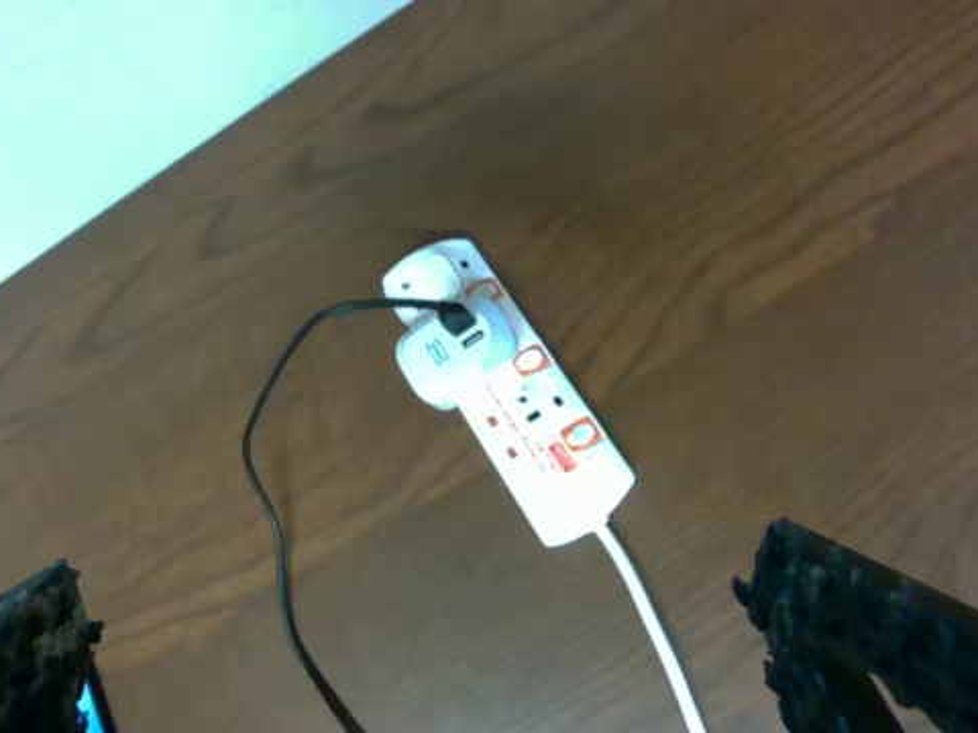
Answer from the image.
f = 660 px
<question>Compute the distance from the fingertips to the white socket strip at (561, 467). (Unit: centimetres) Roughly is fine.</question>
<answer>It measures 31 centimeters.</answer>
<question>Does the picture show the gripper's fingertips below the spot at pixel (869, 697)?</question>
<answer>No.</answer>
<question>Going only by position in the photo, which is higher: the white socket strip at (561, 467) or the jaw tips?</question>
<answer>The white socket strip at (561, 467) is higher in the photo.</answer>
